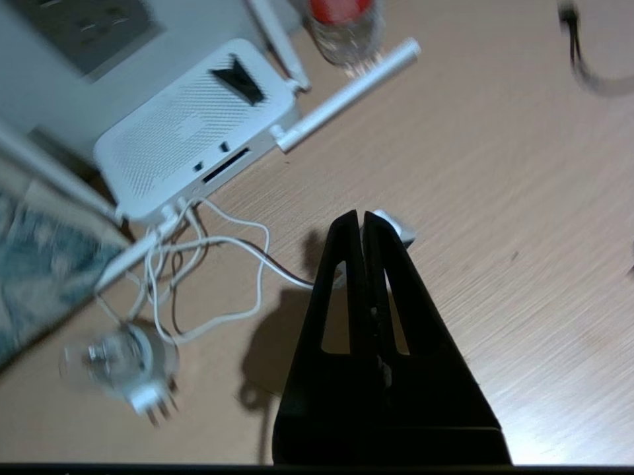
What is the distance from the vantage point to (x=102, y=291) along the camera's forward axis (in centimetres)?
42.0

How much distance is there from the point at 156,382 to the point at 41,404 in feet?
0.518

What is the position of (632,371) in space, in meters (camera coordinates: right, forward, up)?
(0.212, 0.280, -0.090)

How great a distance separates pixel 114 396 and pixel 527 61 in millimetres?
473

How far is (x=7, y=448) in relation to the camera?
40.6 centimetres

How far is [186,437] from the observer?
356 millimetres

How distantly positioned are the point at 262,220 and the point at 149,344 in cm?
14.3

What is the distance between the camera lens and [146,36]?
0.396 metres

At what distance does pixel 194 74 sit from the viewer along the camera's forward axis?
43.6 cm

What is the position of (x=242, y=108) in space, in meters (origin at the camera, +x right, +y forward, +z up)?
(-0.070, 0.403, 0.121)

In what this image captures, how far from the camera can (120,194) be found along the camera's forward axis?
0.418 metres

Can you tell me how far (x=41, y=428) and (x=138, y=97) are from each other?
1.098 ft

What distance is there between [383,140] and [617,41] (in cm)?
20.9

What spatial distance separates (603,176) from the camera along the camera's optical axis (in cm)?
32.2

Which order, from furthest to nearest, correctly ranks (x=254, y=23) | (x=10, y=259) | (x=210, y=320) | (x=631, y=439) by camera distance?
(x=254, y=23) > (x=210, y=320) > (x=10, y=259) > (x=631, y=439)

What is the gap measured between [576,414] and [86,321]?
425mm

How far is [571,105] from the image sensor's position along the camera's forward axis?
34.5 centimetres

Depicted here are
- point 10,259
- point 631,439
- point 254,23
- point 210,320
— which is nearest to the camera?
point 631,439

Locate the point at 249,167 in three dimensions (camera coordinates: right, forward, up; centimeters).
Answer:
(-6.5, 41.9, 6.8)

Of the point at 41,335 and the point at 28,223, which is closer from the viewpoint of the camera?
the point at 28,223

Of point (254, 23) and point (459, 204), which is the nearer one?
point (459, 204)

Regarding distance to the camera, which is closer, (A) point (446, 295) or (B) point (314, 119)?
(A) point (446, 295)

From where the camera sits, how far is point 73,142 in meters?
0.440
